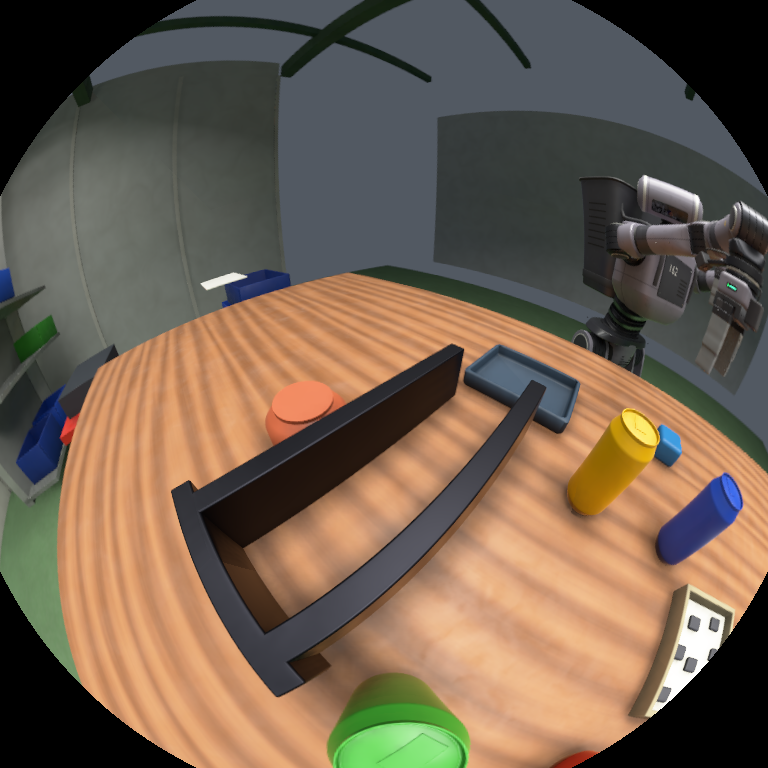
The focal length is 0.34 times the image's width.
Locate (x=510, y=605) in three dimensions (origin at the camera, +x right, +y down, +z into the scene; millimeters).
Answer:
(108, 189, 143)

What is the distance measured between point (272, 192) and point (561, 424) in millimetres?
4261

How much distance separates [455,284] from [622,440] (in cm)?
465.7

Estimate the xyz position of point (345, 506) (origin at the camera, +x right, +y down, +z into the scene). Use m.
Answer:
(-0.038, 0.122, 0.234)

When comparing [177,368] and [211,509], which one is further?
[177,368]

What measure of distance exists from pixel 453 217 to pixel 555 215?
99.53 inches

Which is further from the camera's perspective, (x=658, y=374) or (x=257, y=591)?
(x=658, y=374)

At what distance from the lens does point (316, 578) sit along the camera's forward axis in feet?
0.565

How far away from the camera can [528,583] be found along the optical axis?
0.513 feet

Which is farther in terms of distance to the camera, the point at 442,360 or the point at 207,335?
the point at 207,335

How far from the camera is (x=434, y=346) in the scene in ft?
1.649

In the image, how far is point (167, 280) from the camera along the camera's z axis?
7.764 ft

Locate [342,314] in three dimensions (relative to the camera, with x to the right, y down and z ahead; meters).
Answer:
(-0.108, -0.180, 0.645)

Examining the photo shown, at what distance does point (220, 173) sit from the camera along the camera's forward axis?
2.125m

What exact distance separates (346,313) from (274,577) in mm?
599

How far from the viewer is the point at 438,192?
5162 millimetres

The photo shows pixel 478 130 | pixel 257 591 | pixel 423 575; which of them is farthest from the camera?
pixel 478 130

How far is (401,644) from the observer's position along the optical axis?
0.413ft

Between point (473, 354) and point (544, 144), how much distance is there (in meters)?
6.147

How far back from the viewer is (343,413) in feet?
0.750

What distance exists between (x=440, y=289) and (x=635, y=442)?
4183 millimetres

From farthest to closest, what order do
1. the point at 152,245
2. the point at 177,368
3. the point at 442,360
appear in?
the point at 152,245, the point at 177,368, the point at 442,360

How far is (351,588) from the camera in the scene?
11.1 cm
